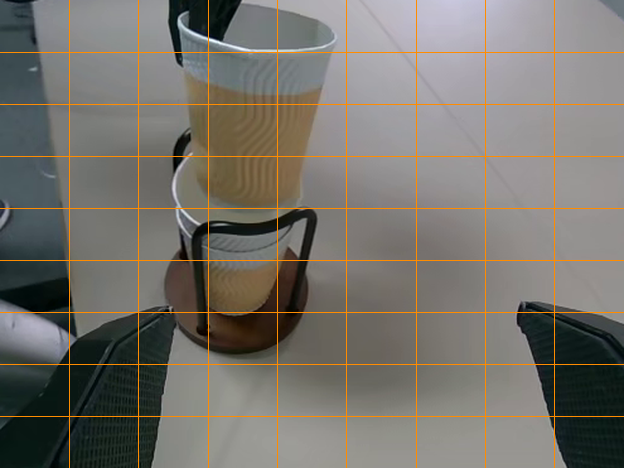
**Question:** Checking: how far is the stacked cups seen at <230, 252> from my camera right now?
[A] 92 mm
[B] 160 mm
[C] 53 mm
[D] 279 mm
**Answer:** D

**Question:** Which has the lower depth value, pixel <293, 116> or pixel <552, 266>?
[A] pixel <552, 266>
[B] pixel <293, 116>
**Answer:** B

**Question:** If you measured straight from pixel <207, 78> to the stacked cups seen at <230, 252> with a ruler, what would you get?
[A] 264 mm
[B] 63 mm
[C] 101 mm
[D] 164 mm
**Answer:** C

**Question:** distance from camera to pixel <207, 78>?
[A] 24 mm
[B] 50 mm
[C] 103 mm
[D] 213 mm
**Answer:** D

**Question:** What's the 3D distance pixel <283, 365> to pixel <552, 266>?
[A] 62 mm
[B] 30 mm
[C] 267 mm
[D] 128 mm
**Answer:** C

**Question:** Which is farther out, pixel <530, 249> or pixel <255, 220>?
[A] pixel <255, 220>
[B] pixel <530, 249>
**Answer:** B

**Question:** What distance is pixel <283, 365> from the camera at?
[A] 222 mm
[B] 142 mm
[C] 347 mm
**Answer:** C

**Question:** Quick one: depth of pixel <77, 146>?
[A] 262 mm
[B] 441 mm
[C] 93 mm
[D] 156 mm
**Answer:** B

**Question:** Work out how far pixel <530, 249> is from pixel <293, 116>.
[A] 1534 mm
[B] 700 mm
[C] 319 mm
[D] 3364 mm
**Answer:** C

